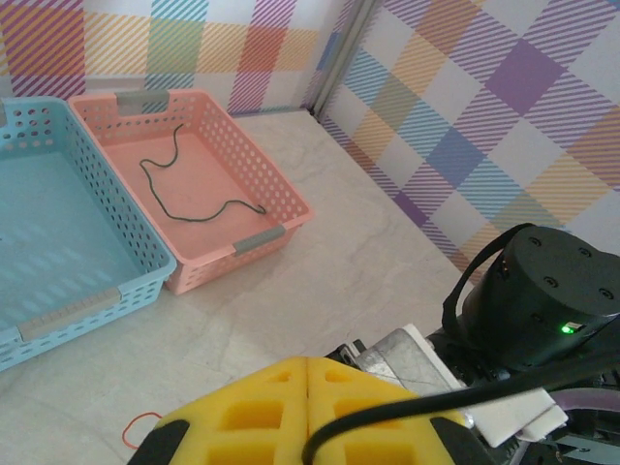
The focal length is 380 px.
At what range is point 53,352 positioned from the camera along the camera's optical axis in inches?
14.59

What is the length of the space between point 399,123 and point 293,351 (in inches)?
21.46

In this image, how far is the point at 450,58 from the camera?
692 mm

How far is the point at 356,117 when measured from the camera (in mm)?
873

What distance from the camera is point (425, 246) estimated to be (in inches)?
28.37

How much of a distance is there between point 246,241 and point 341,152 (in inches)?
17.36

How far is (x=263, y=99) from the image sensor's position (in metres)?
0.804

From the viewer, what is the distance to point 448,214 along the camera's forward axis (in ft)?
2.559

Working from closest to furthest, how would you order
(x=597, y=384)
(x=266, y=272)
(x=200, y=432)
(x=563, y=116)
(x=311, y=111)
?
(x=200, y=432), (x=597, y=384), (x=266, y=272), (x=563, y=116), (x=311, y=111)

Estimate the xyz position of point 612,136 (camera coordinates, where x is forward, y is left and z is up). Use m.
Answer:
(0.561, -0.460, 0.146)

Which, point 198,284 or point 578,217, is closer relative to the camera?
point 198,284

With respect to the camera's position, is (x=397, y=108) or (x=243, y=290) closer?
(x=243, y=290)

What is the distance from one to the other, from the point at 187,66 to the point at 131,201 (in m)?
0.318

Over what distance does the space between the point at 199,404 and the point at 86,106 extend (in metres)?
0.540

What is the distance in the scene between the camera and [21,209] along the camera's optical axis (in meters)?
0.446

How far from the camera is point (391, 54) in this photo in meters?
0.768

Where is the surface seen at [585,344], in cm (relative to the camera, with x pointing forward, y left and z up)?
(19.3, -14.4, -5.7)
